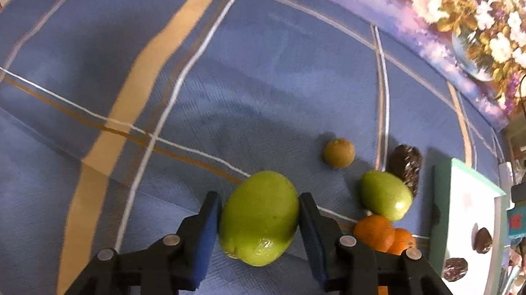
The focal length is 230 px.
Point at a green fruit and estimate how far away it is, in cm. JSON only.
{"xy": [260, 217], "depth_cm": 9.7}
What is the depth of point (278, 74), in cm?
19.7
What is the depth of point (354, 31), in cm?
26.0
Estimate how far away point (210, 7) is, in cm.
21.1
